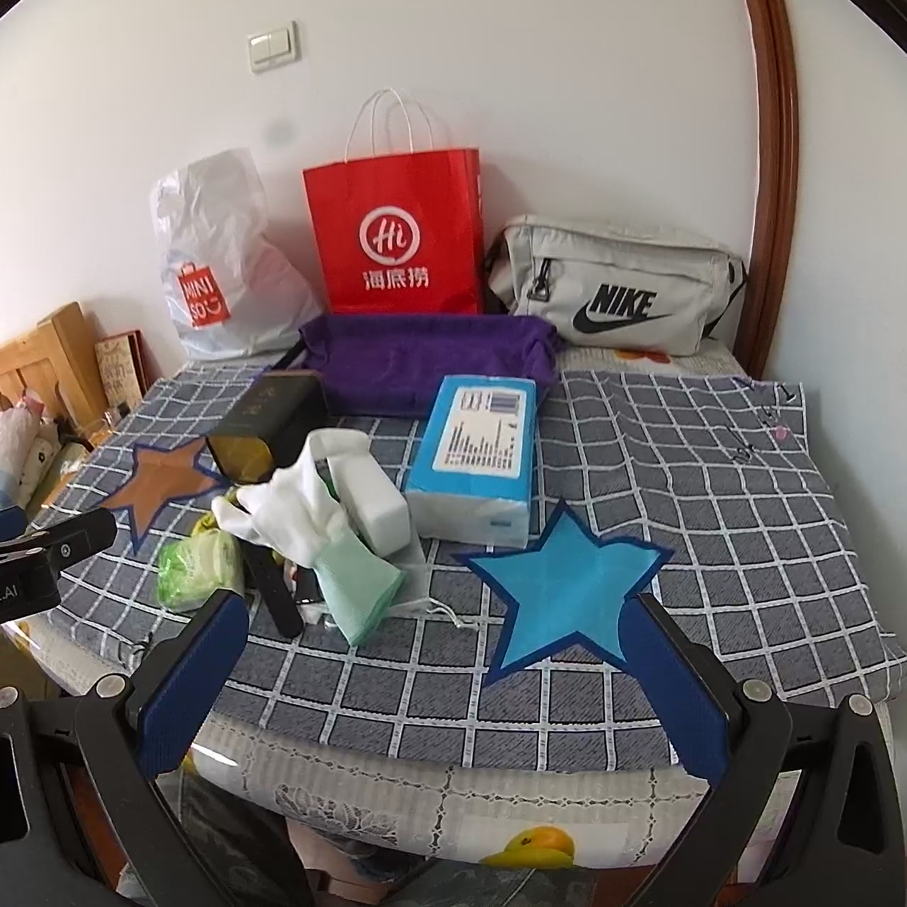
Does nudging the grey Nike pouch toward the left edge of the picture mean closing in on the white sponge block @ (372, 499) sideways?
Yes.

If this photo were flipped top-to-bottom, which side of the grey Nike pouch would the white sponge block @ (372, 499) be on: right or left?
Left.

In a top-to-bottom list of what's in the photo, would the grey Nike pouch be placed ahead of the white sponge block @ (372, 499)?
Yes.

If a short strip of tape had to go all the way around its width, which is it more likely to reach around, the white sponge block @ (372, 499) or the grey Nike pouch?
The white sponge block.

